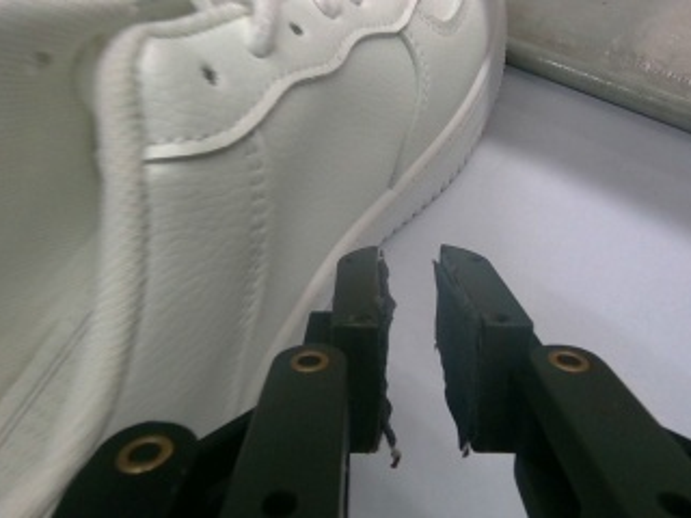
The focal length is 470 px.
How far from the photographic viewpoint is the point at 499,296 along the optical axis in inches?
3.17

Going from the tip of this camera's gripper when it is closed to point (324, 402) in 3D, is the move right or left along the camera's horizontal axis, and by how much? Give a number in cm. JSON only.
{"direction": "left", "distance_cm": 1.7}

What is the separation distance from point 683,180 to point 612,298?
6.0 centimetres

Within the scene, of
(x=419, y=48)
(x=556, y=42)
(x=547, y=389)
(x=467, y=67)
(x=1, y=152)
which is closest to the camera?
(x=547, y=389)

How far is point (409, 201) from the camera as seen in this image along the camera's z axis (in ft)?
0.523

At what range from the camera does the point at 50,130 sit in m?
0.113

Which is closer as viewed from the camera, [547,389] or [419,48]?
[547,389]

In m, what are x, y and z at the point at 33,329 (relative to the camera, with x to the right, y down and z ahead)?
(-0.088, 0.020, 0.136)

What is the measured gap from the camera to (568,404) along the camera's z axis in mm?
59

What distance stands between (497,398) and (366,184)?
0.247 feet

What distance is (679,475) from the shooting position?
0.155 ft

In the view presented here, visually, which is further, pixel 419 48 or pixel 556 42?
pixel 556 42

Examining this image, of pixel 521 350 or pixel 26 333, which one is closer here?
pixel 521 350

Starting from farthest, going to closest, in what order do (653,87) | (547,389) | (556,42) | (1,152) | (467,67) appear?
(556,42)
(653,87)
(467,67)
(1,152)
(547,389)

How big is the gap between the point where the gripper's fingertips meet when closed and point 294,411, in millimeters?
57

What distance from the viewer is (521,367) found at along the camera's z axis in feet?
0.235

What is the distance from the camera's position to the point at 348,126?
0.388 feet

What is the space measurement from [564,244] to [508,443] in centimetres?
10.5

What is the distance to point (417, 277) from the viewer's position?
0.539ft

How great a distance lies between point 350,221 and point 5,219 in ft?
0.281

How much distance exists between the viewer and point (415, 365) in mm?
148

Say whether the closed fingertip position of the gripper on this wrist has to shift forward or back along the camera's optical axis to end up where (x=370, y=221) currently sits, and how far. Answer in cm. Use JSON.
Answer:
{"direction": "forward", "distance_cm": 3.1}

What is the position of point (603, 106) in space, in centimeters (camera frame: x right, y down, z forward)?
(10.9, -6.4, 19.1)

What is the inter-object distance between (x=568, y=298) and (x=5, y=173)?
0.160m

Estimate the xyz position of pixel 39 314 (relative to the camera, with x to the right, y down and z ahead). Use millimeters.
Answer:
(-86, 16, 136)

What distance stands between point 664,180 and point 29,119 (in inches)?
7.80

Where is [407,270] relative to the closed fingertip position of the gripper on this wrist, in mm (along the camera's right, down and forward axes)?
(8, -2, 55)
